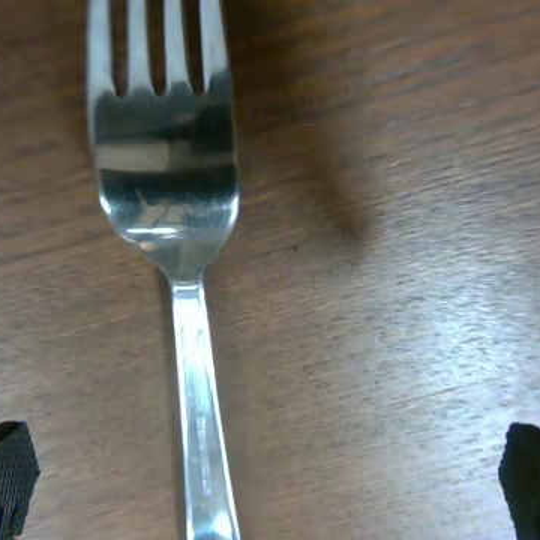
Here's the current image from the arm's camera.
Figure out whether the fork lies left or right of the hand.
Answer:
left
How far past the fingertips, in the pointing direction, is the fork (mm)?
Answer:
21 millimetres
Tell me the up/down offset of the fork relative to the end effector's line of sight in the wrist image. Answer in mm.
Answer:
up by 56 millimetres
